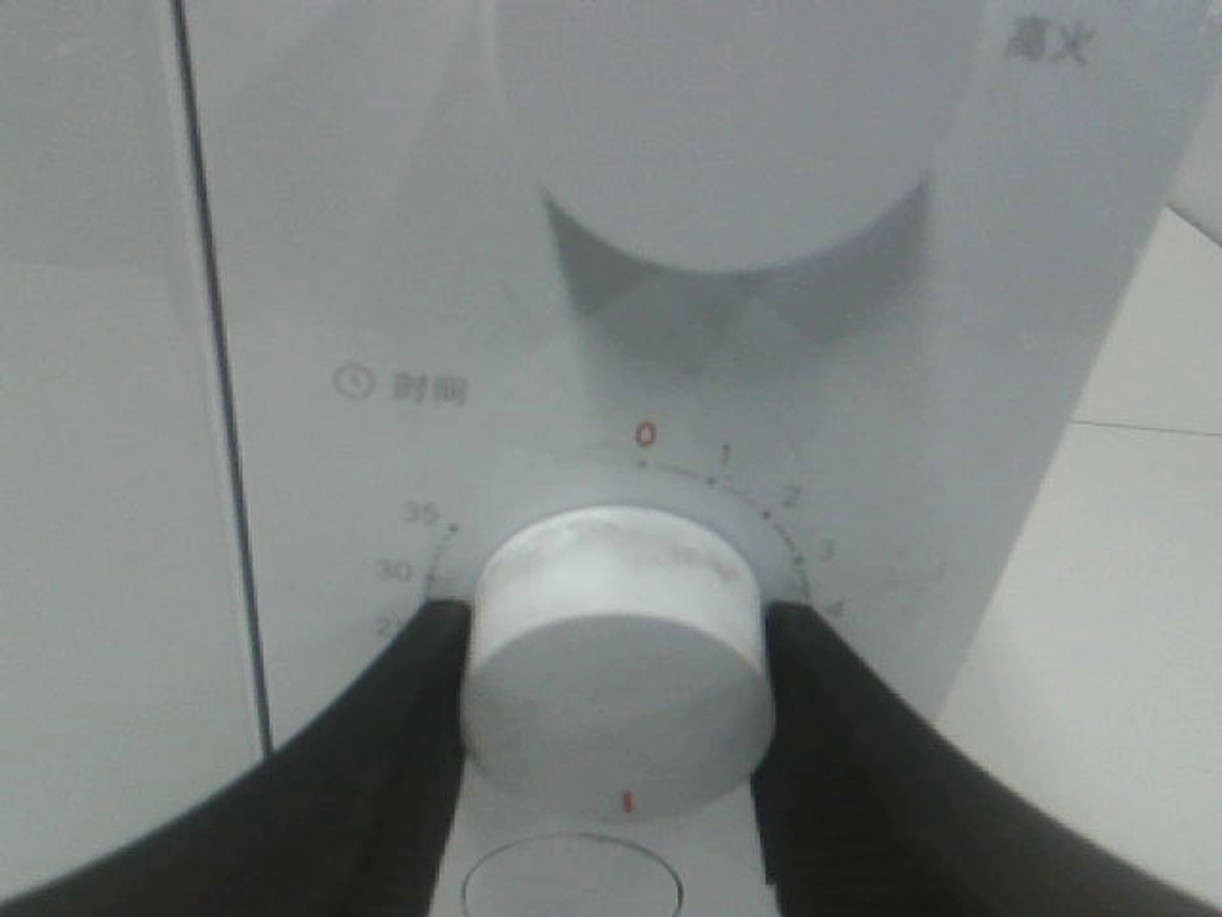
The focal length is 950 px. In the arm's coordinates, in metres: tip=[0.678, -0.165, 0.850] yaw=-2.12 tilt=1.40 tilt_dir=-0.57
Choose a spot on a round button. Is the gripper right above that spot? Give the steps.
Round button: at (573, 891)
Where the gripper would land: (614, 672)
Gap right in the picture: about 0.002 m
Gap up in the picture: about 0.007 m (as if seen from straight overhead; perspective puts the point's pixel below the landing spot)
Picture right, in the arm's axes = (cos(yaw), sin(yaw)) = (cos(-2.12), sin(-2.12)) = (-0.522, -0.853)
Picture up, in the arm's axes = (-sin(yaw), cos(yaw)) = (0.853, -0.522)
Move = gap right * picture right + gap up * picture up = 0.002 * (-0.522, -0.853) + 0.007 * (0.853, -0.522) = (0.005, -0.005) m
Target = tip + move = (0.678, -0.165) + (0.005, -0.005) = (0.683, -0.170) m
Length of the move = sqrt(0.005^2 + (-0.005)^2) = 0.007 m
Lined up (within 0.02 m)? 0.007 < 0.02, so yes
